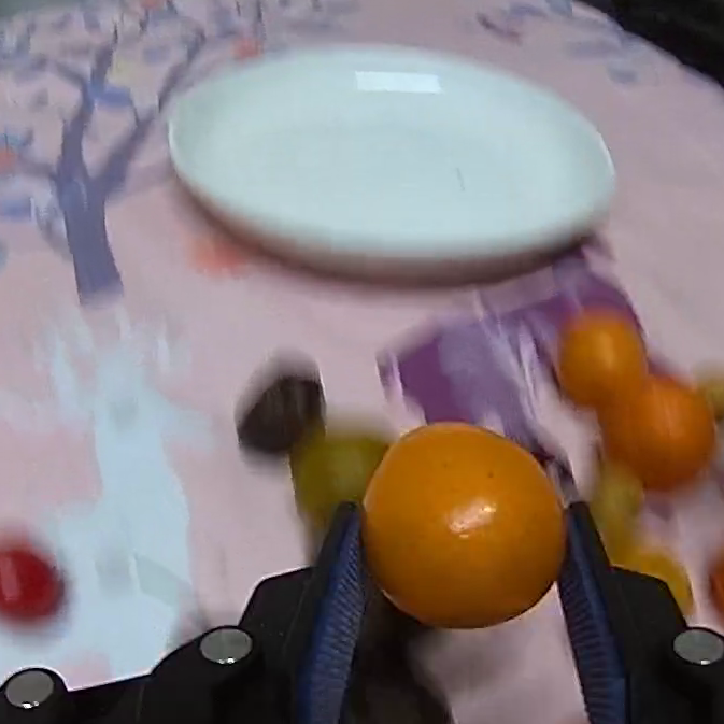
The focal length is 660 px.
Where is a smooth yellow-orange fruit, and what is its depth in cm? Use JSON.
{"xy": [459, 513], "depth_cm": 10.3}
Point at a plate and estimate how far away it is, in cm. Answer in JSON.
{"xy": [352, 158], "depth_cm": 38.2}
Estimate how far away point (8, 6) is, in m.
0.800
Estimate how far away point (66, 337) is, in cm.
25.5
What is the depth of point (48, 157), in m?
0.349
